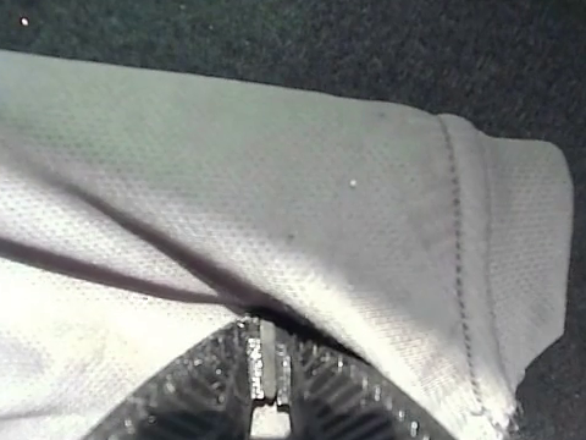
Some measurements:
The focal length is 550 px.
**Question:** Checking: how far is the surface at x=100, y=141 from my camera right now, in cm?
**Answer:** About 12.9 centimeters.

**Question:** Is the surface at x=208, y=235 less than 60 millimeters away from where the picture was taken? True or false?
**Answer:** False.

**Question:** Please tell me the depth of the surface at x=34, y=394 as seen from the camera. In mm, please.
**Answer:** About 144 millimeters.

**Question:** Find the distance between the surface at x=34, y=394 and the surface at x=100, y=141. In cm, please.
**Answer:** About 6.9 centimeters.

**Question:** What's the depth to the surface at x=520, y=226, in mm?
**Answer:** About 150 millimeters.

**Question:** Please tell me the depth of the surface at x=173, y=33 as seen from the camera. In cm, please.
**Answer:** About 13.4 centimeters.

